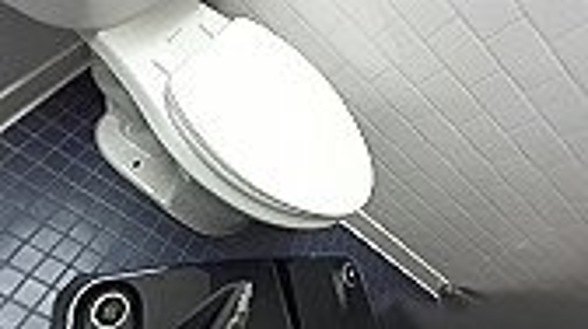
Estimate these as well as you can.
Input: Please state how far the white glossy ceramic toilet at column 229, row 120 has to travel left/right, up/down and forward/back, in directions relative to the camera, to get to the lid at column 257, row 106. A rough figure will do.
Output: 0.04 metres right, 0.03 metres up, 0.05 metres forward
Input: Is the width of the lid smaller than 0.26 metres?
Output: No
